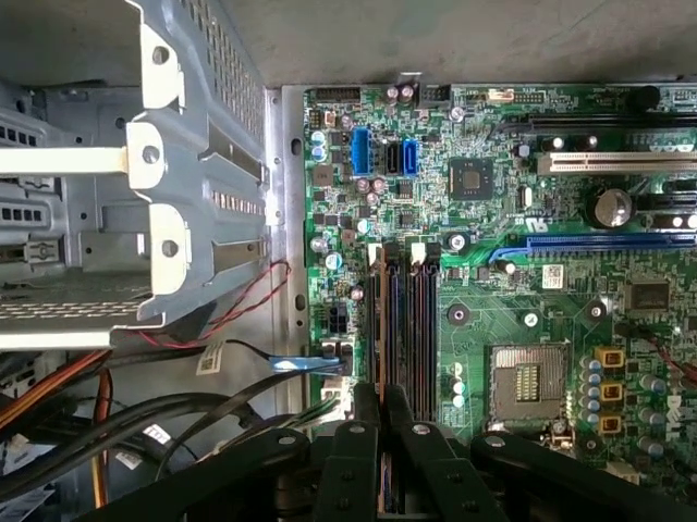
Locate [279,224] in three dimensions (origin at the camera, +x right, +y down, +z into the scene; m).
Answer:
(-0.038, -0.022, 0.236)

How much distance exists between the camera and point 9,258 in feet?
0.65

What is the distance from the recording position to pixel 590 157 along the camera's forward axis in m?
0.21

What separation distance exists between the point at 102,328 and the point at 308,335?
0.469 feet

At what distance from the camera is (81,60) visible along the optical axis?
185mm

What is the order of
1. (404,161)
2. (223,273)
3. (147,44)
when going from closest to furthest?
(147,44)
(223,273)
(404,161)

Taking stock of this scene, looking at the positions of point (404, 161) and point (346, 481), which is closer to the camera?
point (346, 481)

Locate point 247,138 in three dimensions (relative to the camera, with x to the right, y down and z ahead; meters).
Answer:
(-0.042, -0.053, 0.179)

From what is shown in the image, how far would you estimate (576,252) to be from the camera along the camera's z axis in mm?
230

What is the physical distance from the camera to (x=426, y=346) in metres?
0.23

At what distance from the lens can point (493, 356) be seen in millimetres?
231

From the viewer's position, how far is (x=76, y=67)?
0.19m

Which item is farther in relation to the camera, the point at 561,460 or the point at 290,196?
the point at 290,196

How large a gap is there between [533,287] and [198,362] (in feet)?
0.62

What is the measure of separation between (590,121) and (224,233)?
0.19 meters

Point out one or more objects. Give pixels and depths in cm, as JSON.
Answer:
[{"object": "drive cage", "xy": [184, 175], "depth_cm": 10.4}]

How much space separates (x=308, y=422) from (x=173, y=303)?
0.11 meters

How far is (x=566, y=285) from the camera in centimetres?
23.1
